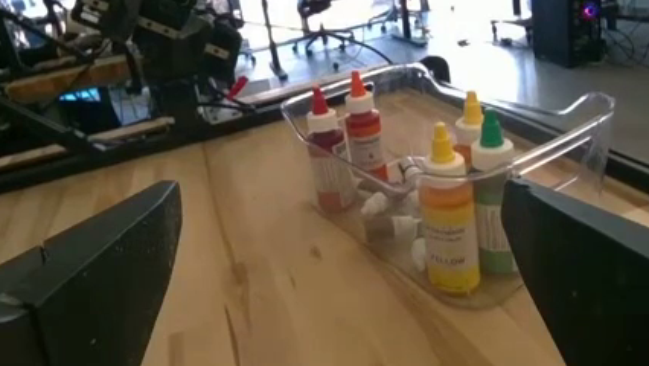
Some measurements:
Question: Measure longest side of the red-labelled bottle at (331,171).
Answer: Roughly 124 mm

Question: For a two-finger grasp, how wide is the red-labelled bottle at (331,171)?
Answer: Roughly 36 mm

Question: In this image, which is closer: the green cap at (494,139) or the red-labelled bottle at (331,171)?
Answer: The green cap

